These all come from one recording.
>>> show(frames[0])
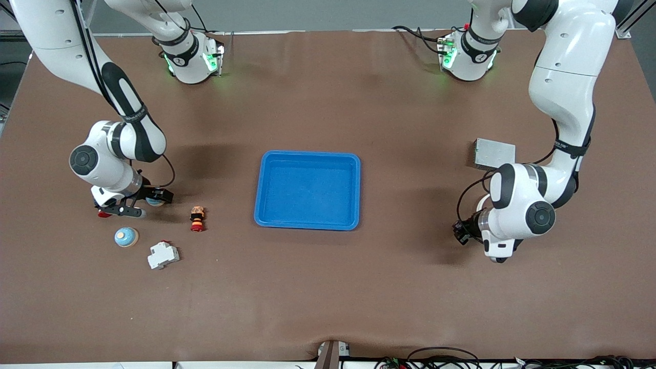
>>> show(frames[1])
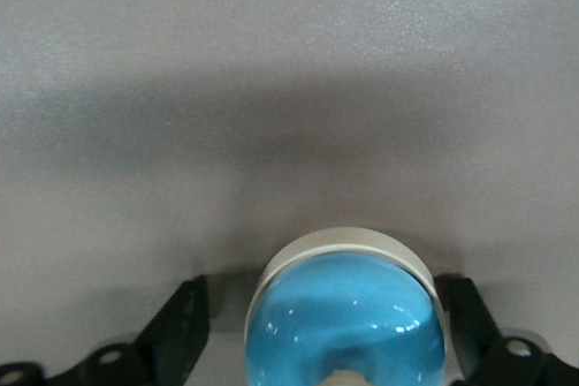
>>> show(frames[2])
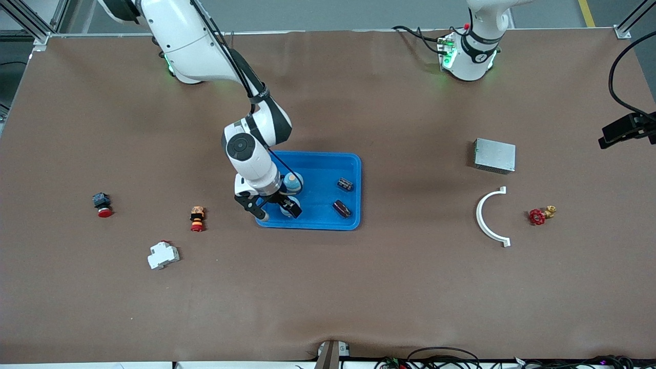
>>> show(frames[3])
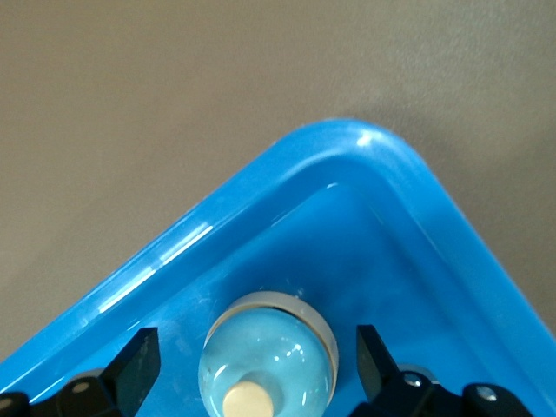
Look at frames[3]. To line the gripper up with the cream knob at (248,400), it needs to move 0.2 cm to the left.
